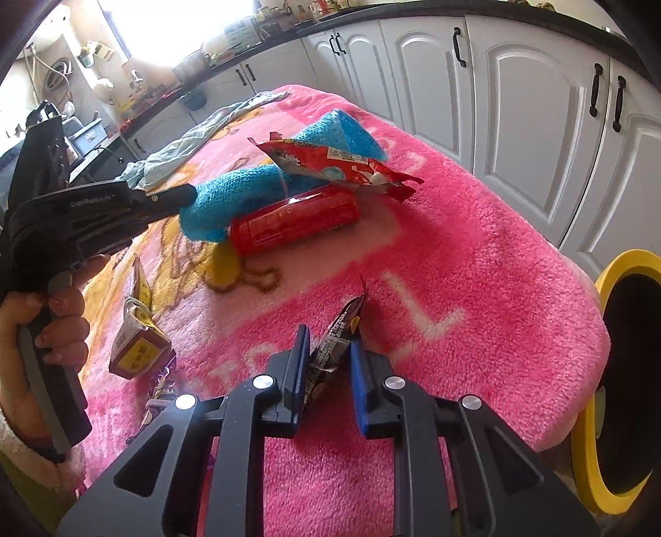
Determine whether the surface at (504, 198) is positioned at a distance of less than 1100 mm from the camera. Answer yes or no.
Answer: yes
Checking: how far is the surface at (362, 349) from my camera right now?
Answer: About 102 mm.
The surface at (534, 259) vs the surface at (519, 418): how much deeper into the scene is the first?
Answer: Roughly 37 mm.
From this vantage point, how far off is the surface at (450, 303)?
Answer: It's 122 mm away.
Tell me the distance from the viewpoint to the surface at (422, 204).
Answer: It's about 166 mm away.
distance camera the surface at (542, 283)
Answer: 106 mm.
